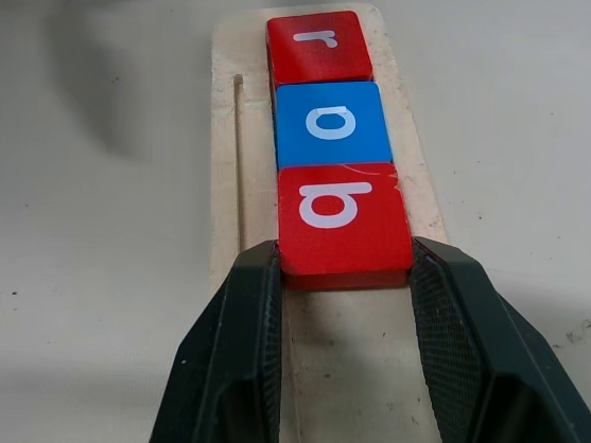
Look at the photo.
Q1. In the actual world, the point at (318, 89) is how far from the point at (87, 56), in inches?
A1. roughly 3.6in

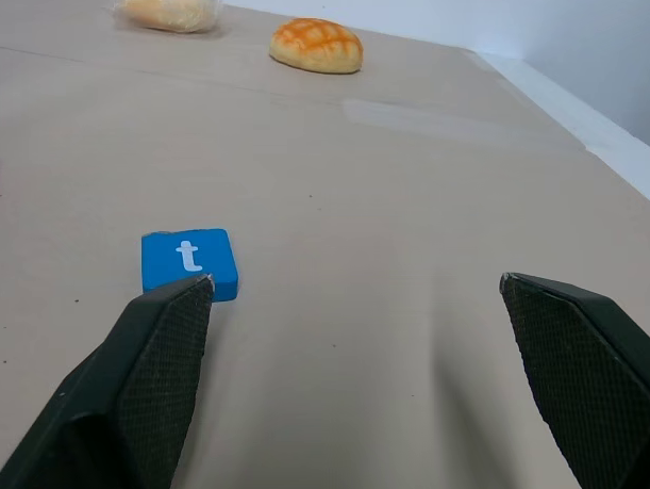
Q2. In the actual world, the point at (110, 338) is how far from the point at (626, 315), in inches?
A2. roughly 3.3in

